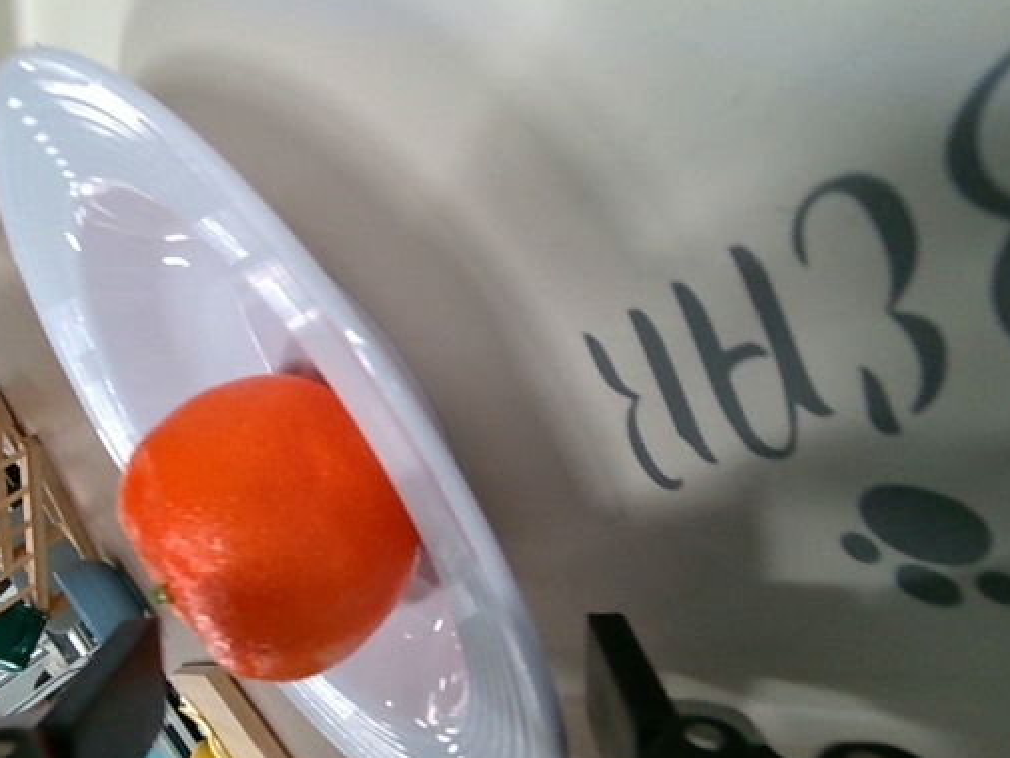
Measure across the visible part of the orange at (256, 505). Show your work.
Actual span ≈ 6.8 cm
Opposite edges: (189, 403), (353, 650)
Apparent span = √((353 - 189)² + (650 - 403)²) = 296 px
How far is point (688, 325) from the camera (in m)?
0.11
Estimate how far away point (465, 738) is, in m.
0.20
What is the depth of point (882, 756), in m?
0.10
